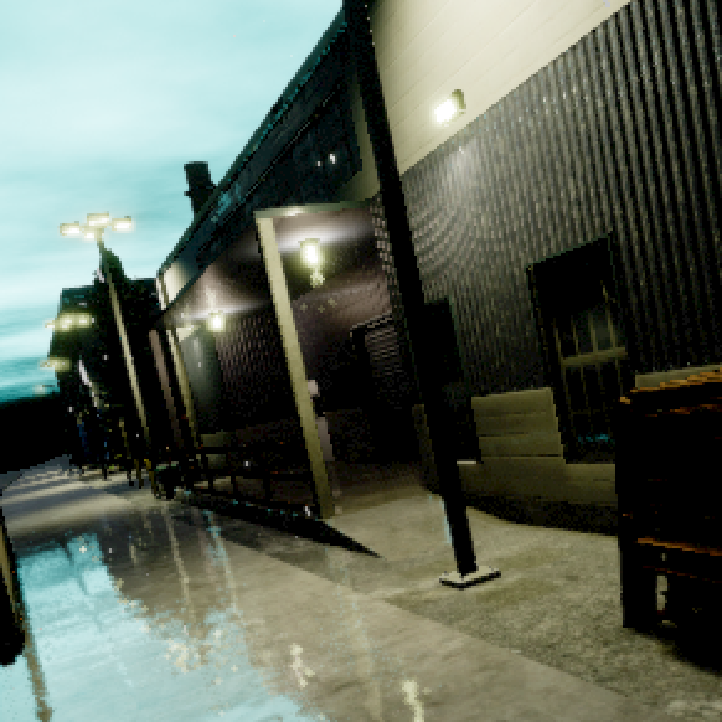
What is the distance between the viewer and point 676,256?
7804 mm

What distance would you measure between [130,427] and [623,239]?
1723 inches

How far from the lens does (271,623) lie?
25.3 ft

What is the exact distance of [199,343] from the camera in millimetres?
27171

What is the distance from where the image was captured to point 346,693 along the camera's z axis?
5435 millimetres

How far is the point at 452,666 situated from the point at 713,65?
555 cm

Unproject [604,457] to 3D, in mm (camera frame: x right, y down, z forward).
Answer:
(2945, 1211, 9407)

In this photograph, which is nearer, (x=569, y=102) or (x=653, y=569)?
(x=653, y=569)

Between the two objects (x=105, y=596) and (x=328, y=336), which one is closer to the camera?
(x=105, y=596)

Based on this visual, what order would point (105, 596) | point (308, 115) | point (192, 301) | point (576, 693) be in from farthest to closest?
1. point (192, 301)
2. point (308, 115)
3. point (105, 596)
4. point (576, 693)

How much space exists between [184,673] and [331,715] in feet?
6.96

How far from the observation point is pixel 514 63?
31.7ft

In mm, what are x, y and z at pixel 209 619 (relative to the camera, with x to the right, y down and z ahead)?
(-1653, 2858, 8450)

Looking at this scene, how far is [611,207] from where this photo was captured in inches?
336

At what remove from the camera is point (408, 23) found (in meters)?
11.7

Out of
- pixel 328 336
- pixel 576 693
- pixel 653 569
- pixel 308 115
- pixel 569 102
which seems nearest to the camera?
pixel 576 693

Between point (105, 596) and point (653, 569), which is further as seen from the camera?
point (105, 596)

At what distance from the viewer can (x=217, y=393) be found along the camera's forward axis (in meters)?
26.3

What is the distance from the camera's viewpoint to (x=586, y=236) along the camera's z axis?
8.94 metres

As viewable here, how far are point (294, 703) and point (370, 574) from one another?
14.8 ft

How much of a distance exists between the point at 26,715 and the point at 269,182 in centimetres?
1381

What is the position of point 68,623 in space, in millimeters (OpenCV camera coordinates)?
(-3655, 3330, 9711)

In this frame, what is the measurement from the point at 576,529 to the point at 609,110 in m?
4.90
